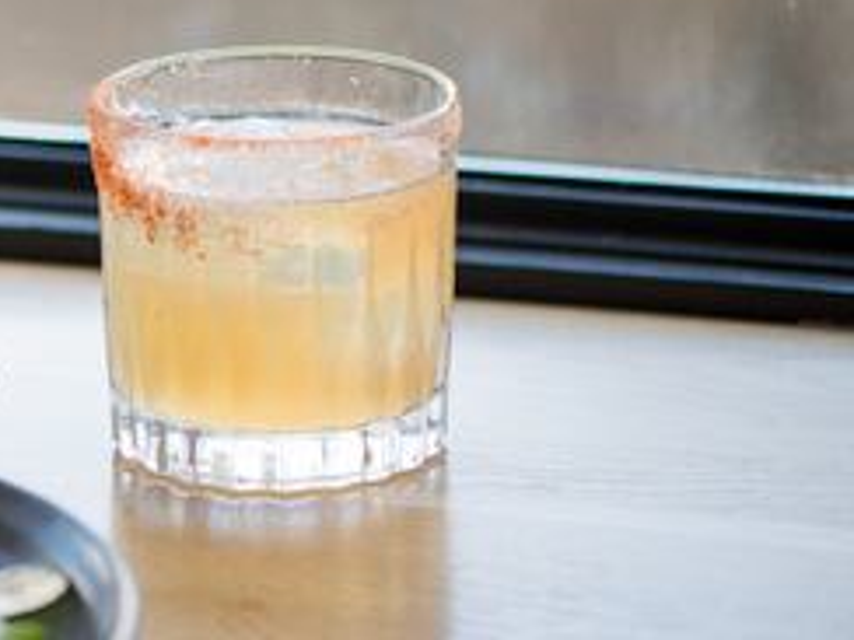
Between the short tumbler at (278,264) and pixel (810,26), the lens is nearest to the short tumbler at (278,264).
In camera coordinates, the salted rim at (274,138) has a depth of one hundred nine centimetres.
The camera is separated from pixel (631,162) by one hundred thirty-one centimetres.
Pixel (330,316) and pixel (701,239) differ in depth, and the closer of them is pixel (330,316).
